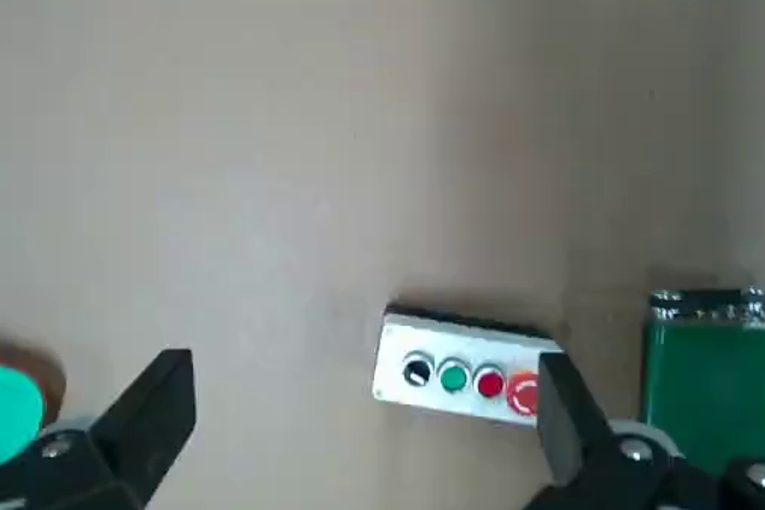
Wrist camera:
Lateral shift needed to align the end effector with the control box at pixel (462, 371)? Maybe 0.057 metres right.
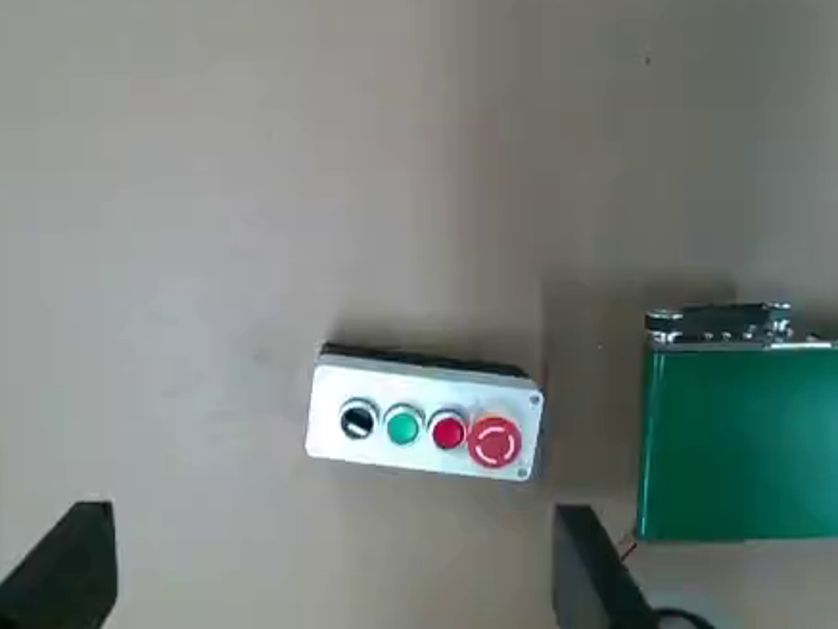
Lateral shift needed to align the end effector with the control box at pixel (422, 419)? Maybe 0.034 metres right.
